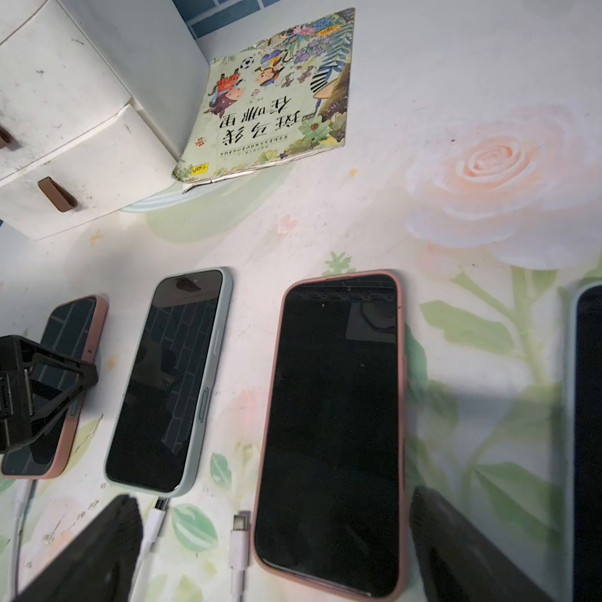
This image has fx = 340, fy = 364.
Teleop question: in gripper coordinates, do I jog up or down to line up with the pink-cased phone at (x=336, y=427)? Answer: down
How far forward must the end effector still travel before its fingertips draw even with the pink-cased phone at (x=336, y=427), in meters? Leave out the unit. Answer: 0.070
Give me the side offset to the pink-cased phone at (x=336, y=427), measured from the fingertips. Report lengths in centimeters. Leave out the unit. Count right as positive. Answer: 3.5
